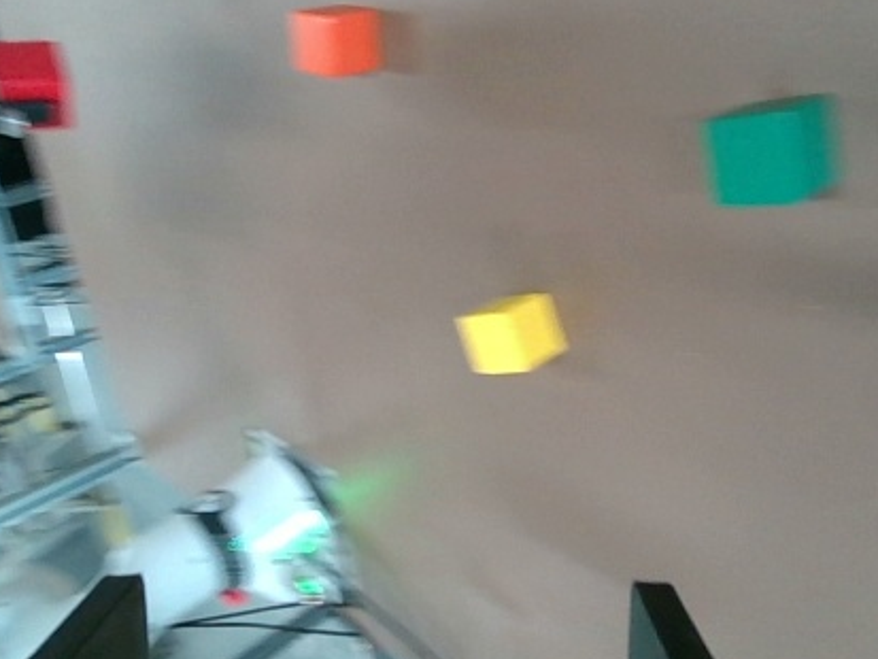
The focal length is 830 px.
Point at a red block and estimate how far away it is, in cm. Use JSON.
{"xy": [339, 39], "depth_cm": 67.1}
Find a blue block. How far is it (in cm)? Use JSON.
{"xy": [772, 156], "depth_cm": 42.6}
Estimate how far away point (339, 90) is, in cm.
75.6
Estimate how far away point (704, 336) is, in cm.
55.5
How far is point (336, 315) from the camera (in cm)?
89.6
